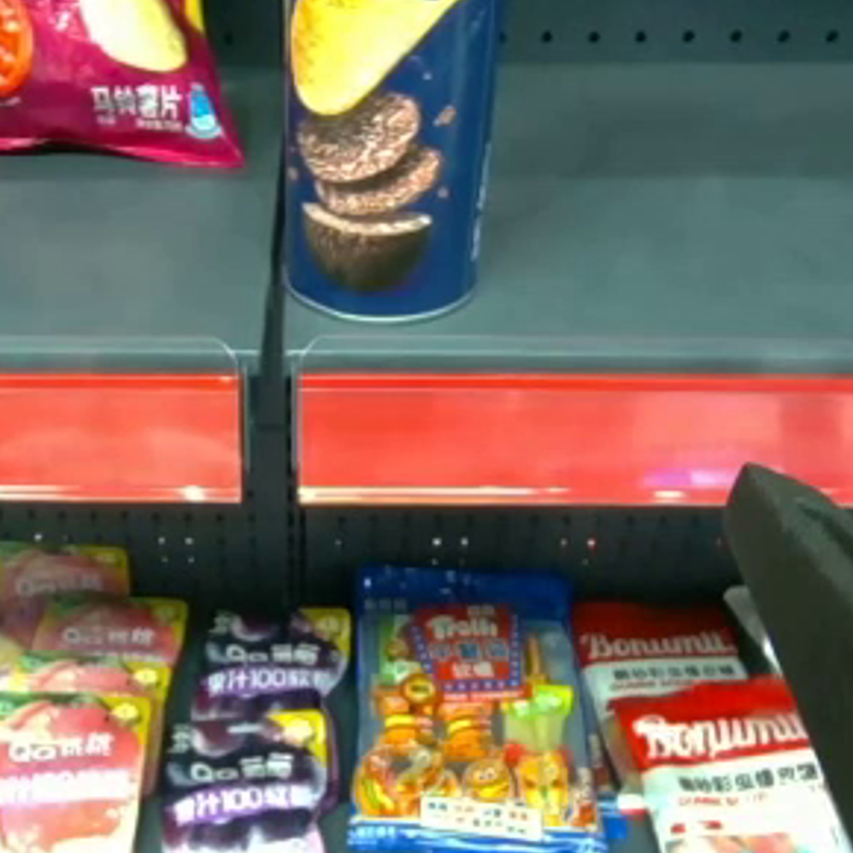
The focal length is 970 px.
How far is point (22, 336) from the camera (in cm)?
31.0
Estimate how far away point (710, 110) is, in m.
0.47
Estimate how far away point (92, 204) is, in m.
0.39
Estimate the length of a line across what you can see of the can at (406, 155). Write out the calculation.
Physical size ≈ 6.1 cm
Edges: (285, 152), (485, 157)
Size in pixels = √((485 - 285)² + (157 - 152)²) = 200 px
